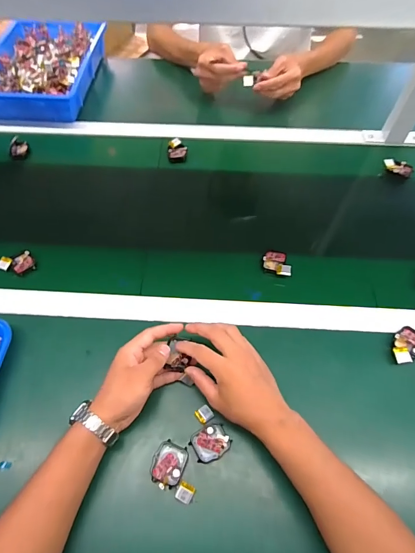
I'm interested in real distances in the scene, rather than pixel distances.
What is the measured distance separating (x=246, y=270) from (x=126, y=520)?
0.399 m

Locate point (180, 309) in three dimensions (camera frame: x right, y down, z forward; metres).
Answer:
(-0.044, 0.054, 0.552)

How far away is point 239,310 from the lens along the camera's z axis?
539 mm

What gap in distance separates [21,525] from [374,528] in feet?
1.086

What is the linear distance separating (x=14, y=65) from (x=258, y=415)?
0.916 m

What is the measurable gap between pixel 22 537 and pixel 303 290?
483mm

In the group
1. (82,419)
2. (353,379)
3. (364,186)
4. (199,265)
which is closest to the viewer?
(82,419)

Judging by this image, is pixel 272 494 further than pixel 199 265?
No

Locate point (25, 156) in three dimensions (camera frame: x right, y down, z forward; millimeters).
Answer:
(-368, -239, 692)

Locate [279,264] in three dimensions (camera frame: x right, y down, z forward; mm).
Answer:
(115, -18, 568)

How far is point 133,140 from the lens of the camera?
0.760m

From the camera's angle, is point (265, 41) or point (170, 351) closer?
point (170, 351)

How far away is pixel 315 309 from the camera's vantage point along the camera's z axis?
55.0 centimetres

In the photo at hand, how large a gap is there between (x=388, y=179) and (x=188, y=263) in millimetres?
450

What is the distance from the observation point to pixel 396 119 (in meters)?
0.722

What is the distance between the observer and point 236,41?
3.154ft

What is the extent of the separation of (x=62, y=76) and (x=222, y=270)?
552 mm

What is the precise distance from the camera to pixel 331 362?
0.500 m

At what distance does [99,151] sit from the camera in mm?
737

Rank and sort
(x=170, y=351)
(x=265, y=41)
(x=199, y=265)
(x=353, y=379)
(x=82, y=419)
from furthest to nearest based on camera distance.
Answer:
(x=265, y=41), (x=199, y=265), (x=353, y=379), (x=170, y=351), (x=82, y=419)

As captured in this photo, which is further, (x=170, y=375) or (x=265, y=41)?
(x=265, y=41)

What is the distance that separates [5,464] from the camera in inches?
15.41

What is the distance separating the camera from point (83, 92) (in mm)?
780
